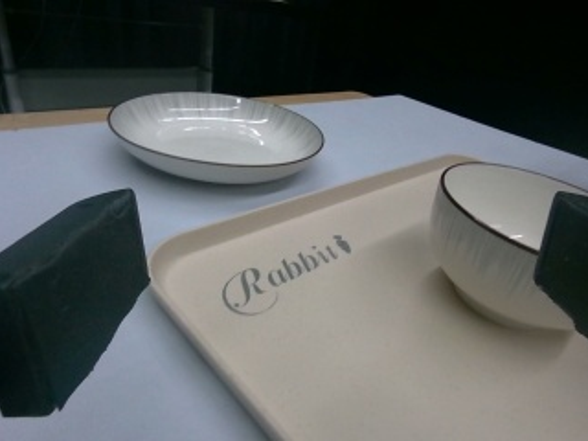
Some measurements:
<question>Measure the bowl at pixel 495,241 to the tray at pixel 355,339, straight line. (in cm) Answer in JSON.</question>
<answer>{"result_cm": 8.0}</answer>
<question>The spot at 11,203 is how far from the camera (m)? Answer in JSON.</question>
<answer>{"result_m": 0.252}</answer>
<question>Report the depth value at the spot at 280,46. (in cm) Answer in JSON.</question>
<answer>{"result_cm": 246.0}</answer>
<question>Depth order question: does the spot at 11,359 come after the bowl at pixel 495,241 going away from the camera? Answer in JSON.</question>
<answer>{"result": false}</answer>
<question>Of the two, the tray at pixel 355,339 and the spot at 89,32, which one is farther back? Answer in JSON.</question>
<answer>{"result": "spot at 89,32"}</answer>
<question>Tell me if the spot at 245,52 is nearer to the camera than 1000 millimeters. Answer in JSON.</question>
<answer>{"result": false}</answer>
